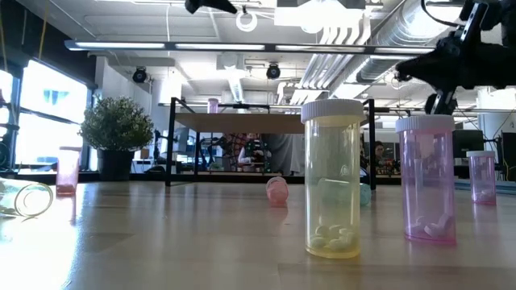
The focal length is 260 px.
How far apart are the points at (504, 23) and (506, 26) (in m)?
0.009
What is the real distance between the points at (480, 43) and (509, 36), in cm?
4.6
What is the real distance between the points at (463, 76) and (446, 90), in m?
0.043
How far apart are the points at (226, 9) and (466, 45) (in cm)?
43.5
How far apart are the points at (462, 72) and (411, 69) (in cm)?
6.9
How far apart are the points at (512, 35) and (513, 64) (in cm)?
6.7
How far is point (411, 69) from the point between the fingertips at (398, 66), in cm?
1.9
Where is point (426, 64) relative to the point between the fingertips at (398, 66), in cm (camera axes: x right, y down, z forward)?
2.8, 0.4, -2.2
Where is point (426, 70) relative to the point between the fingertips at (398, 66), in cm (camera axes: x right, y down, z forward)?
3.9, 0.8, -0.8
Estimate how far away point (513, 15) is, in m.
0.386
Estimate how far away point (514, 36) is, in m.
0.394
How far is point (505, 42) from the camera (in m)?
0.410
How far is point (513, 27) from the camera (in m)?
0.385
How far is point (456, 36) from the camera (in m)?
0.424
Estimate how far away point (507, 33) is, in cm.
39.4
